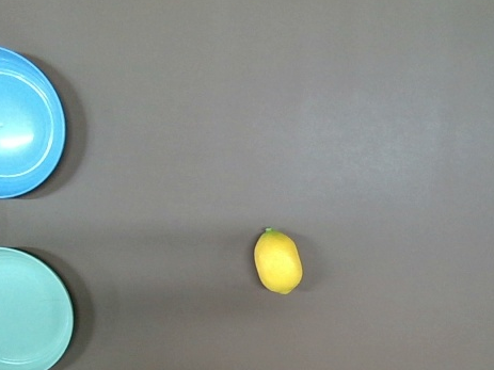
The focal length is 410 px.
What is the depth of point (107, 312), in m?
0.608
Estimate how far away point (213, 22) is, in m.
0.554
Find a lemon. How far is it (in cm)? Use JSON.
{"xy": [276, 257], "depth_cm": 54.1}
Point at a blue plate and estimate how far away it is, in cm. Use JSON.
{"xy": [12, 118], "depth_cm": 56.0}
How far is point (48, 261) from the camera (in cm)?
59.6
